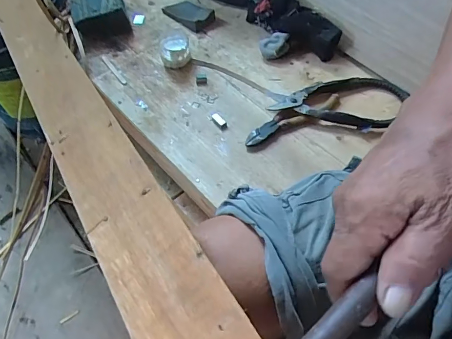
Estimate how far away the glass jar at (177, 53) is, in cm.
65.3
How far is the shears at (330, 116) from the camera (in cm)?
59.8
